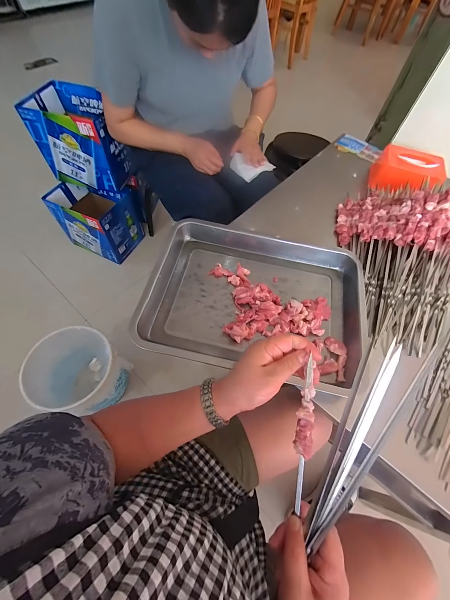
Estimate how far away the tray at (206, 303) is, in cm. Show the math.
Edge pixels: (147, 280), (364, 333)
Real span ~ 42.7 cm
Span in the image = sqrt((364 - 147)**2 + (333 - 280)**2) = 223 px
Focal length ~ 250 px
Depth = focal length * real span / span in the image = 250 * 42.7 / 223 = 47.9 cm
